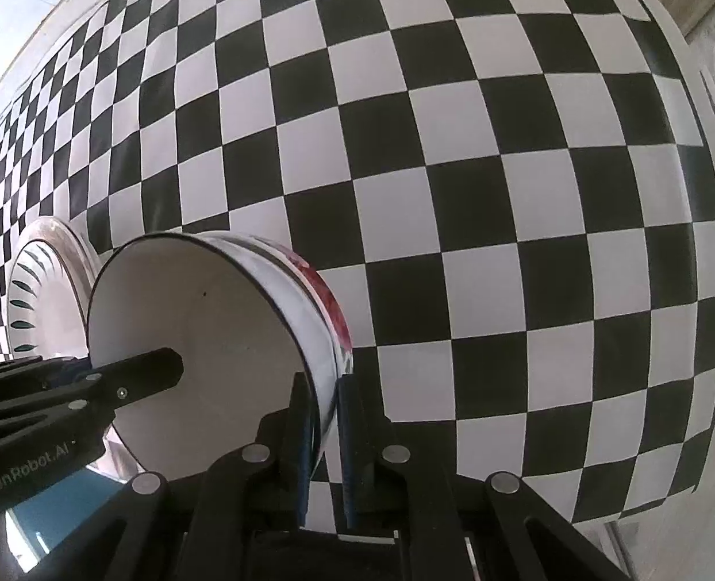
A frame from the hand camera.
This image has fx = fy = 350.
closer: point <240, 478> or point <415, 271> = point <240, 478>
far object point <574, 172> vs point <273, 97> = point <273, 97>
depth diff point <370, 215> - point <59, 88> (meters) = -0.07
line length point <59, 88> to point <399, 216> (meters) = 0.43
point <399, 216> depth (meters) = 0.18
